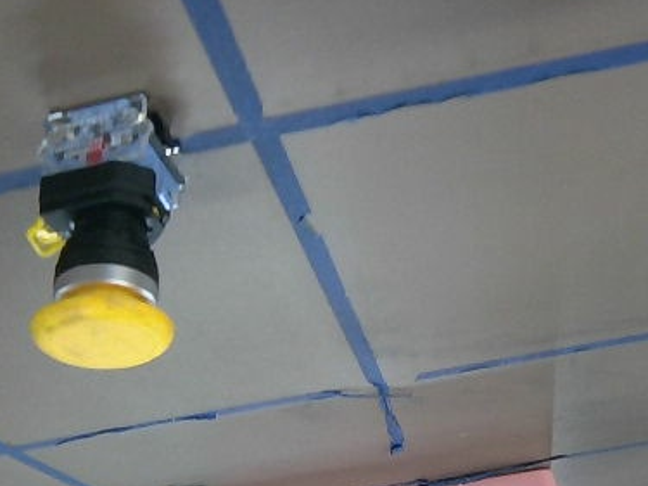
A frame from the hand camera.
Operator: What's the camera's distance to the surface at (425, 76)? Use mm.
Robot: 266 millimetres
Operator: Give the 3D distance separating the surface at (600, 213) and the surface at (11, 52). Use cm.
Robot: 23.4 centimetres
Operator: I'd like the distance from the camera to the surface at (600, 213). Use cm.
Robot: 34.2 centimetres
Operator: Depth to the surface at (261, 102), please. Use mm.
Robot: 271 millimetres
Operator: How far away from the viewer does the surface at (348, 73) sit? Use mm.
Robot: 262 millimetres
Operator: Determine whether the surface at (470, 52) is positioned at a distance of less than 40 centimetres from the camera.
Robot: Yes
